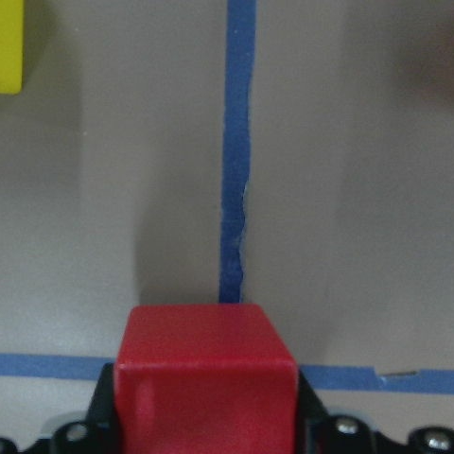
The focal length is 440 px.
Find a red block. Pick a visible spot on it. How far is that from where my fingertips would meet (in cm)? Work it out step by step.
Where the fingertips would meet: at (197, 385), depth ~ 16.0 cm
Red block: at (206, 375), depth ~ 12.1 cm
Ahead = object depth - fingertip depth = 12.1 - 16.0 = -3.9 cm
Right of the fingertips ~ -0.1 cm
Down from the fingertips ~ -1.7 cm
Straight-line distance = sqrt(ahead**2 + right**2 + down**2) = sqrt((-3.9)**2 + (-0.1)**2 + (-1.7)**2) = 4.3 cm
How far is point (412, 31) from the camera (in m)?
0.15
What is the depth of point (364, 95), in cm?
15.1
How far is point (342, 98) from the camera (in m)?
0.15
